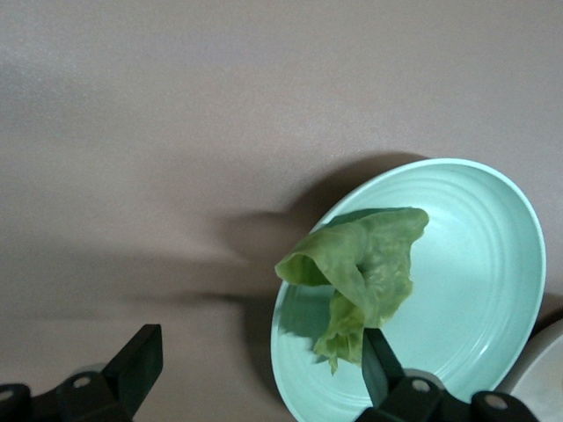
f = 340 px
<question>Before grasping the plate at (467, 291), what lateral and vertical alignment move is needed?</question>
<answer>You point straight at the plate at (467, 291) after moving 14.0cm right and 0.1cm up.</answer>
<question>How far must I push the gripper forward so the fingertips line up with the plate at (467, 291)?</question>
<answer>For the fingertips to be even with the plate at (467, 291), the arm must advance 7.5cm.</answer>
